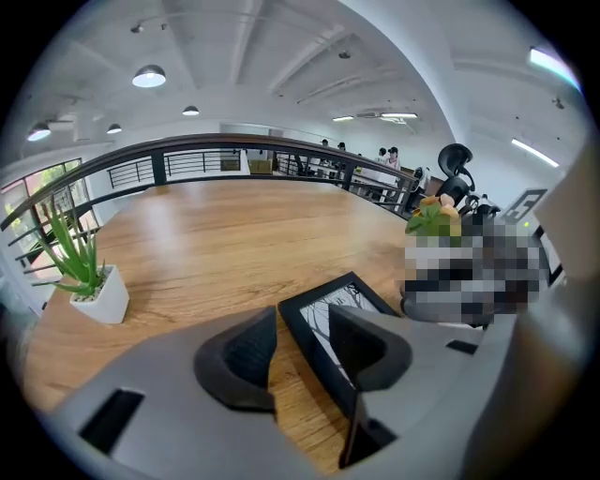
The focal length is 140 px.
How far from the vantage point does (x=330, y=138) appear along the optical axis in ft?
17.05

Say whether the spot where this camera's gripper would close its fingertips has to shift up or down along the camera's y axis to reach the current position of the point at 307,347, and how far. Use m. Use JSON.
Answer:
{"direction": "down", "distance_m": 0.039}

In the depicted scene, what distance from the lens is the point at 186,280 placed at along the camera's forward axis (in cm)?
14.2

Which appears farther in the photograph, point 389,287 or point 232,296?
point 389,287

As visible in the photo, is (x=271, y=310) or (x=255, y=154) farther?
(x=255, y=154)

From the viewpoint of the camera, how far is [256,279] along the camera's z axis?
0.17 meters

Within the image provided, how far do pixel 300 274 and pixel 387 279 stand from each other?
0.14 metres

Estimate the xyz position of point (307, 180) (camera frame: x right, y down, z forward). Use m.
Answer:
(0.051, -0.395, 0.921)

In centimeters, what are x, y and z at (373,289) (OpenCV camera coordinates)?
(10.3, 7.2, 18.1)

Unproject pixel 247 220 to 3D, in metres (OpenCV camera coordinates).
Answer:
(-0.112, -0.038, 0.291)

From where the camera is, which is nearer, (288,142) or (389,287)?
(389,287)

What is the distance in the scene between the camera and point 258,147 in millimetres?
679

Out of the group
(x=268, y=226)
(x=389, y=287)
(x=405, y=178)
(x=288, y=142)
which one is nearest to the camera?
(x=389, y=287)

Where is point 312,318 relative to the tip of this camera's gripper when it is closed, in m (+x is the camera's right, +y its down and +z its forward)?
(0.004, 0.026, 0.018)

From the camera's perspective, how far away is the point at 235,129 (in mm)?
4226

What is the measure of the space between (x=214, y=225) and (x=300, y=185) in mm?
513

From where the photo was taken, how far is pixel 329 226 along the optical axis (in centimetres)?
32.7

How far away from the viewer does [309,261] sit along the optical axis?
0.21m

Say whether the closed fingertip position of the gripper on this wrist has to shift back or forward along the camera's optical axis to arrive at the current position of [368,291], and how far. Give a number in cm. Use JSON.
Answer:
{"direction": "forward", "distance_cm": 5.4}

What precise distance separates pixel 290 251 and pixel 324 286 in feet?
0.28

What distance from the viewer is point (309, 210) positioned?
0.40m

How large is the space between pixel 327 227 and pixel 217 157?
5935mm

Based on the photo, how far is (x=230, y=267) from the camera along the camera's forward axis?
0.576ft

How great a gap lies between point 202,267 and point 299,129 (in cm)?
631.5

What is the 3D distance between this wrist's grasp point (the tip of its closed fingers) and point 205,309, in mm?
108

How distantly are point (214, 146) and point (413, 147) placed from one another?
5.55 m

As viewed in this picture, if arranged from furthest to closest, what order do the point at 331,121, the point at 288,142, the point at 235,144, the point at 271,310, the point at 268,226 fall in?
the point at 331,121
the point at 288,142
the point at 235,144
the point at 268,226
the point at 271,310
